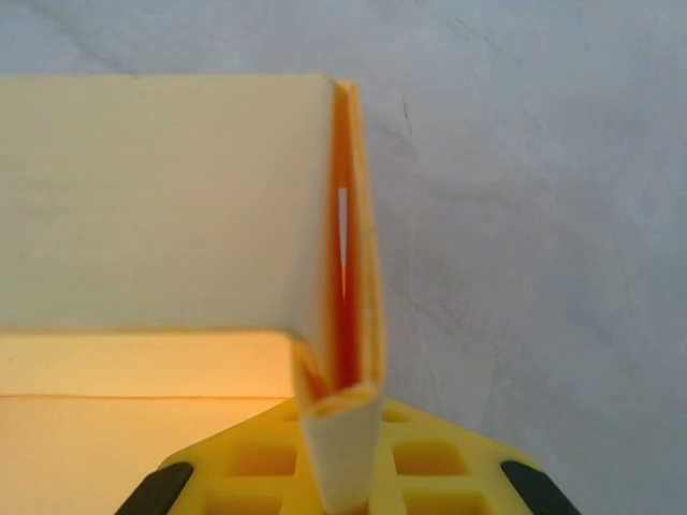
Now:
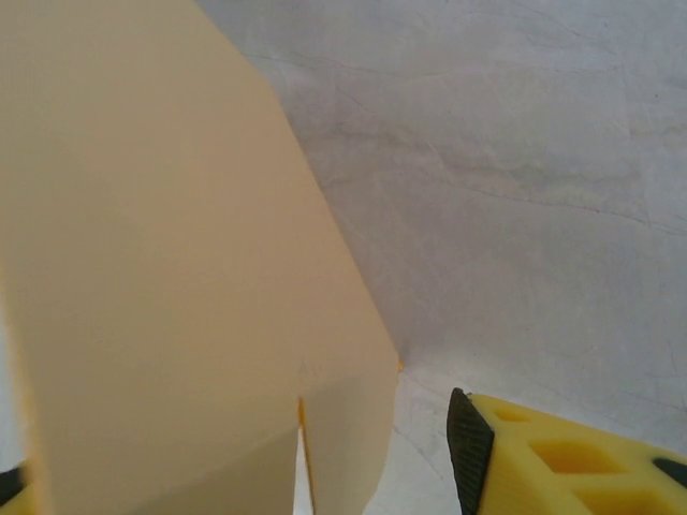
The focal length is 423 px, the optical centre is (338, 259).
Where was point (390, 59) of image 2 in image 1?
[583, 389]
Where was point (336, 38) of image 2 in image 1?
[515, 314]
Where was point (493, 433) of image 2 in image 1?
on the gripper
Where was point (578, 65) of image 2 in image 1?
out of view
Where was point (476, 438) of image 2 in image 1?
on the gripper
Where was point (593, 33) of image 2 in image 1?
out of view
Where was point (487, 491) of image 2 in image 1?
on the gripper
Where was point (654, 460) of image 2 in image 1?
on the gripper
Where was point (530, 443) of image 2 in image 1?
on the gripper
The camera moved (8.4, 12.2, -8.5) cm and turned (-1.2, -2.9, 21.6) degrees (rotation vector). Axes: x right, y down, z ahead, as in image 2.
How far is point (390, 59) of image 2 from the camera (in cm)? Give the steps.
In image 1: (583, 389)
Lens distortion: small
Without the rotation = (583, 389) rotated by (1.2, 2.9, -21.6) degrees = (641, 278)
Parallax in x = 641 - 390 = 251 px
Pixels from centre = 641 - 338 = 303 px
Depth = (focal length × move right - pixels from centre × move ahead) / parallax = (423 × 8.4 - 303 × (-8.5)) / 251 = (3553.2 - (-2575.5)) / 251 = 6128.7 / 251 = 24.4 cm
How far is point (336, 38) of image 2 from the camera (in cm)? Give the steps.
In image 1: (515, 314)
Lens distortion: small
Without the rotation = (515, 314) rotated by (1.2, 2.9, -21.6) degrees = (547, 232)
Parallax in x = 547 - 336 = 211 px
Pixels from centre = 547 - 338 = 209 px
Depth = (focal length × move right - pixels from centre × move ahead) / parallax = (423 × 8.4 - 209 × (-8.5)) / 211 = (3553.2 - (-1776.5)) / 211 = 5329.7 / 211 = 25.3 cm
